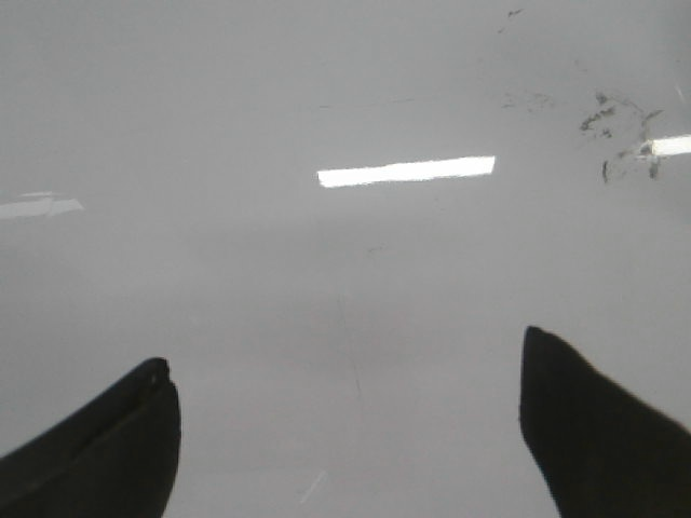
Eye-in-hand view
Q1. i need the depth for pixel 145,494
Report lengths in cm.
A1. 9.9cm

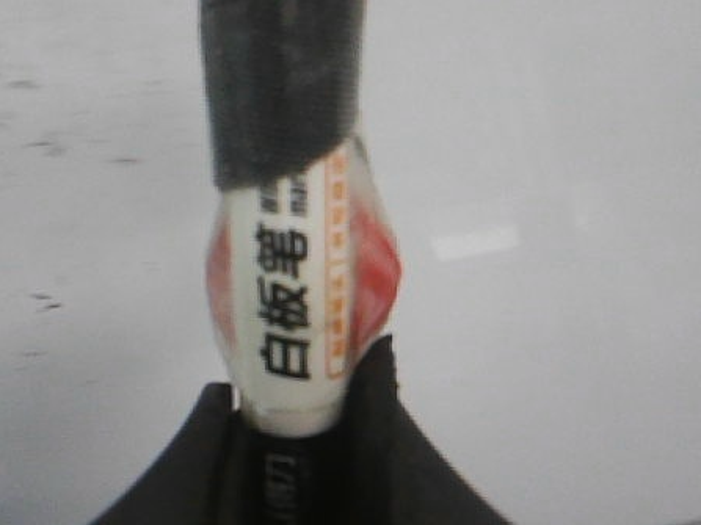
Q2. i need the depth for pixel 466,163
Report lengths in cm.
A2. 22.6cm

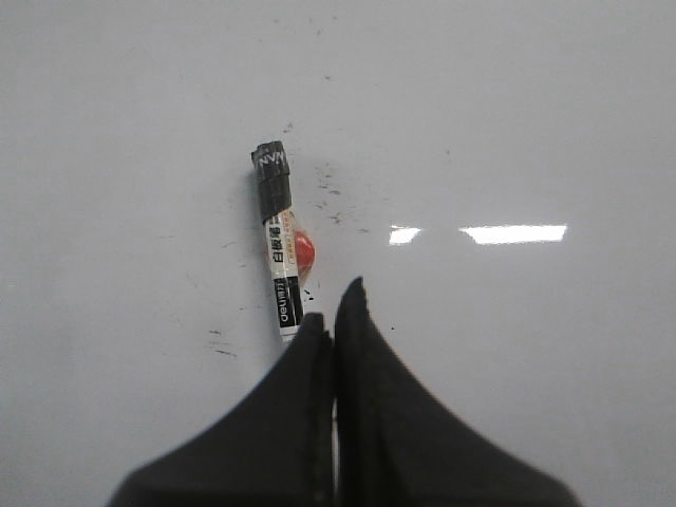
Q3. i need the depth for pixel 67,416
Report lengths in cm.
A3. 31.9cm

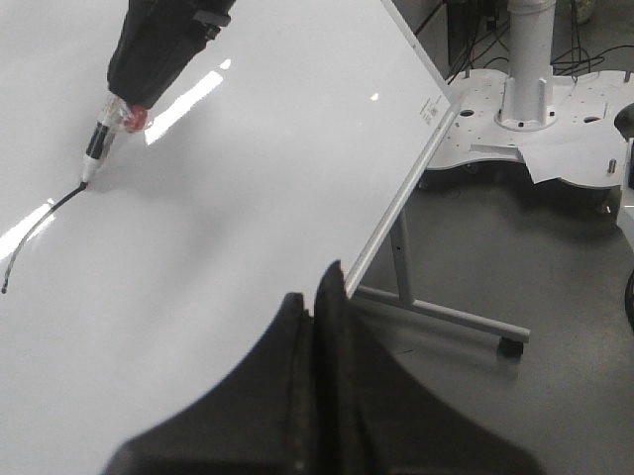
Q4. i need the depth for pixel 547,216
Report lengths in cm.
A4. 165.4cm

